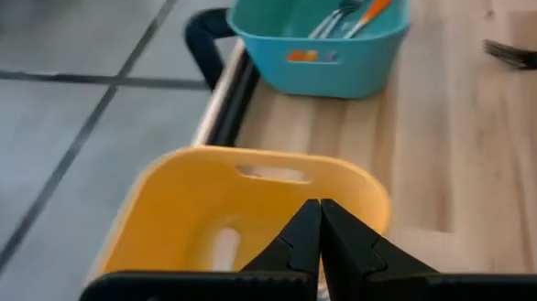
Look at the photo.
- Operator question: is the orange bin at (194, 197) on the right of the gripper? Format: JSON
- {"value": false}
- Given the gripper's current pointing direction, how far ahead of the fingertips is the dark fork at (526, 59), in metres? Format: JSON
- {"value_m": 0.187}
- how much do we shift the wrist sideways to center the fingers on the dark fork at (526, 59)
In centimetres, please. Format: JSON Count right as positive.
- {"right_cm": 20.0}
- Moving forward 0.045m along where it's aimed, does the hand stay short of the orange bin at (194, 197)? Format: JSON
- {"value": true}
